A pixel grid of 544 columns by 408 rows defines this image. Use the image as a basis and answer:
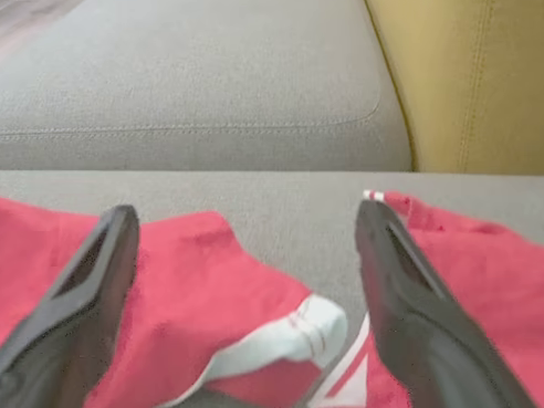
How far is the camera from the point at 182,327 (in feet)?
0.672

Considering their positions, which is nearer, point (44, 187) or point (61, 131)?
point (44, 187)

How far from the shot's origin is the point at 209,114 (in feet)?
1.873

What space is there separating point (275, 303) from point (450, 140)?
37.8cm

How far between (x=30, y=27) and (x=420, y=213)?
230.8 centimetres

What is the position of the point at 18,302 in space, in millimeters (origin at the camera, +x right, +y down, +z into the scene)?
(-104, 41, 220)

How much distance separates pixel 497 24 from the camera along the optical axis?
45.0 cm

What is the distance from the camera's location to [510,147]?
500 millimetres

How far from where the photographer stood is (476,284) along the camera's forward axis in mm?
233

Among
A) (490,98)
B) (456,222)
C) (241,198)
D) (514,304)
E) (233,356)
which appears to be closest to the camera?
(233,356)

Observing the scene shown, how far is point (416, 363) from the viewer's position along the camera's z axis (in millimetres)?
81

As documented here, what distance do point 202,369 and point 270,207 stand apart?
0.550ft

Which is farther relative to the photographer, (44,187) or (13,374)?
(44,187)

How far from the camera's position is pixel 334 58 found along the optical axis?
666mm

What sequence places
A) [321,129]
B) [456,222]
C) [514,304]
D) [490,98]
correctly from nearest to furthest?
[514,304] < [456,222] < [490,98] < [321,129]

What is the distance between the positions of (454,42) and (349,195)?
0.684ft

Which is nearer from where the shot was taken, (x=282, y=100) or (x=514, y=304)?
(x=514, y=304)

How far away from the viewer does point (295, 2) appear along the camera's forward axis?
2.782 feet

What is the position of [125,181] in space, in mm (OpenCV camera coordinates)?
(-111, -17, 406)

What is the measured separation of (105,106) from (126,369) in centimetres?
43.9

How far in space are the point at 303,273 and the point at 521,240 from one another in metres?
0.106

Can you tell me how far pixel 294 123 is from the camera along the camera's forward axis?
56.3cm

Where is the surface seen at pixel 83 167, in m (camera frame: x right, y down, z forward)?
(-0.204, -0.039, 0.577)
